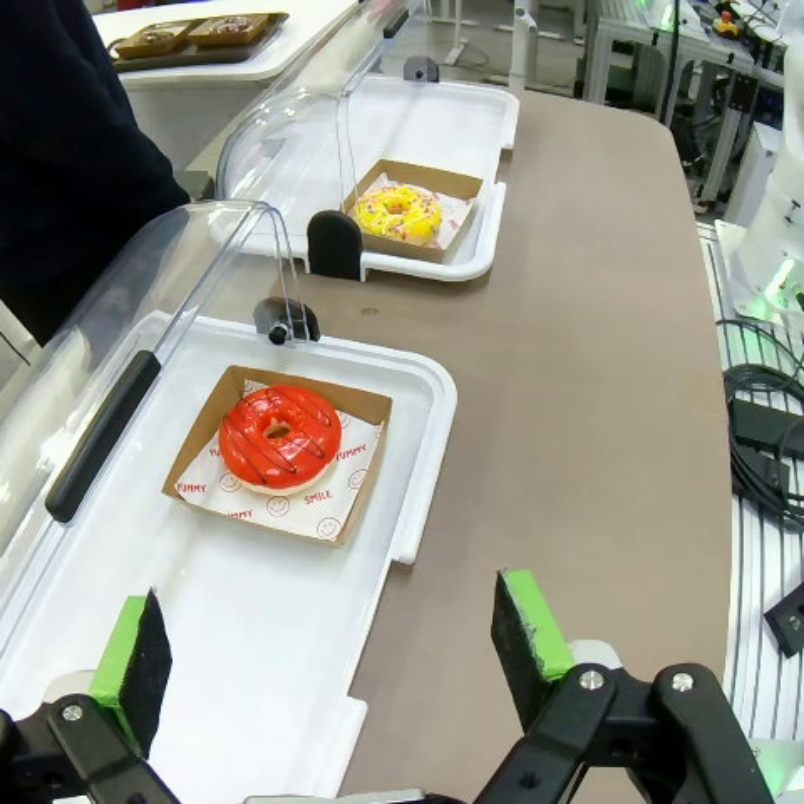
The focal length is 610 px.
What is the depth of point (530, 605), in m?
0.115
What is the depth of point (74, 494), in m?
0.253
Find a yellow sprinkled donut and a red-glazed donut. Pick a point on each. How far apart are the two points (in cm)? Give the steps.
Yellow sprinkled donut: at (402, 213), depth ≈ 61.3 cm
Red-glazed donut: at (278, 436), depth ≈ 45.9 cm
Offset across the image ≈ 25.8 cm
Depth offset = 61.3 − 45.9 = 15.4 cm
Total distance = √(offset across the image² + depth offset²) = √(25.8² + 15.4²) = 30.0 cm
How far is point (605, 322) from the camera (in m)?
0.544
